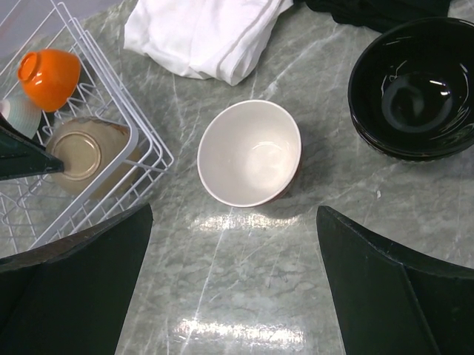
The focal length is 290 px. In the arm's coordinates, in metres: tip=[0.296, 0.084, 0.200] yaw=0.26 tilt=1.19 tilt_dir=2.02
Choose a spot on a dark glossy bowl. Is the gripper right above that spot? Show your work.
Dark glossy bowl: at (410, 83)
Going straight down, the gripper lands at: (313, 235)
Offset right in the image ≈ 0.107 m
Offset up in the image ≈ 0.132 m
Image right, in the arm's axes = (cos(yaw), sin(yaw)) = (cos(0.26), sin(0.26)) = (0.966, 0.257)
Image up, in the arm's axes = (-sin(yaw), cos(yaw)) = (-0.257, 0.966)
Move = offset right × image right + offset up × image up = 0.107 × (0.966, 0.257) + 0.132 × (-0.257, 0.966) = (0.069, 0.155) m
New position = tip + move = (0.296, 0.084) + (0.069, 0.155) = (0.365, 0.239) m
Distance to move = √(0.069² + 0.155²) = 0.170 m
Lined up (within 0.02 m)? 0.170 ≥ 0.02, so no
